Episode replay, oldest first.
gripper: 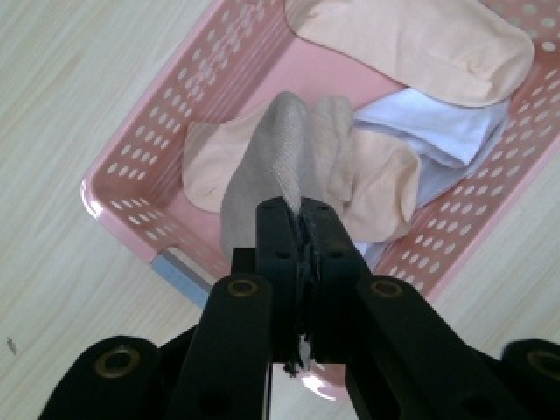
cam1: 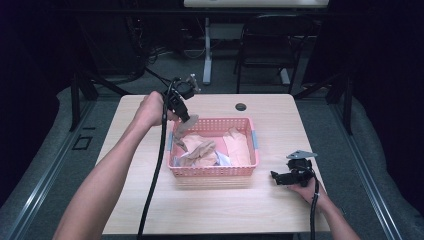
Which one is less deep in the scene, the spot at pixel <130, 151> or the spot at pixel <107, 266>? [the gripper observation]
the spot at pixel <130, 151>

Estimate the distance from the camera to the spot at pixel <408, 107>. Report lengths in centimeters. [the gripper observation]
approx. 29.2 centimetres

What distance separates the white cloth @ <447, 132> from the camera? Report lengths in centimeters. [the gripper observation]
approx. 27.1 centimetres

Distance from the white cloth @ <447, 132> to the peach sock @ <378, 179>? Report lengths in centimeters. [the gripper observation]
approx. 5.6 centimetres

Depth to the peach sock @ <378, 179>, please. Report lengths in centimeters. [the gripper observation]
approx. 28.4 centimetres

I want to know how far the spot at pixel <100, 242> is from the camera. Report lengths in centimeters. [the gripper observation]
approx. 31.7 centimetres

